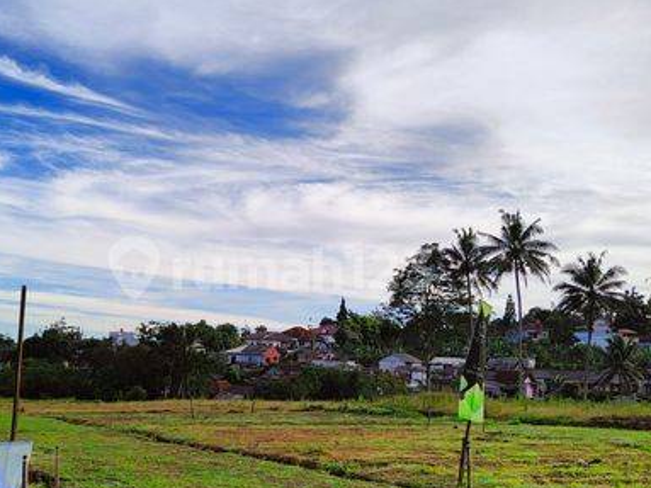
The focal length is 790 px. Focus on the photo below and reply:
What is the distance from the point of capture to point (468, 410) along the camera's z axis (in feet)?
51.7

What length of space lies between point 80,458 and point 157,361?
155 feet

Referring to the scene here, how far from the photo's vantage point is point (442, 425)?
4018 cm

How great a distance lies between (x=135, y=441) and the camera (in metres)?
28.1

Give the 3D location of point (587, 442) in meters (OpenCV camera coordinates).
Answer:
(9.68, 7.41, 29.87)

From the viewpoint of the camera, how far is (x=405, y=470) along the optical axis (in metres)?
19.5

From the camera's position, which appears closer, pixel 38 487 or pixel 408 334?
pixel 38 487

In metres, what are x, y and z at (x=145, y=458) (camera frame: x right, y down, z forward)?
(-5.04, 6.00, 21.63)

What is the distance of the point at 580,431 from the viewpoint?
37419 mm

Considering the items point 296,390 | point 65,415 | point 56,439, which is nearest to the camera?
point 56,439

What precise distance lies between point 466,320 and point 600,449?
44.9 meters

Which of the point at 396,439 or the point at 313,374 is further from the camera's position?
the point at 313,374

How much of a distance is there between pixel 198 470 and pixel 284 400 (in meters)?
46.2

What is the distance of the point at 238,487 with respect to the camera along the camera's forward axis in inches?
629

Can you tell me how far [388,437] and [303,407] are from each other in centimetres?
2396

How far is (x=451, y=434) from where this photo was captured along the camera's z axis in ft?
111

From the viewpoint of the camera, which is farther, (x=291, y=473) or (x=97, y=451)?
(x=97, y=451)

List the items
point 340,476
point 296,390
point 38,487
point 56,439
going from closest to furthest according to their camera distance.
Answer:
point 38,487, point 340,476, point 56,439, point 296,390

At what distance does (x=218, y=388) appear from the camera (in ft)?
241

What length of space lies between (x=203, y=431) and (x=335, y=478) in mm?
16040

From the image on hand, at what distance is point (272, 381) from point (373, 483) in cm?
5276

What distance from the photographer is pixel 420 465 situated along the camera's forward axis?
20.6m

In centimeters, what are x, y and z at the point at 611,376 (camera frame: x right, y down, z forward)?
(2371, 1113, 6740)
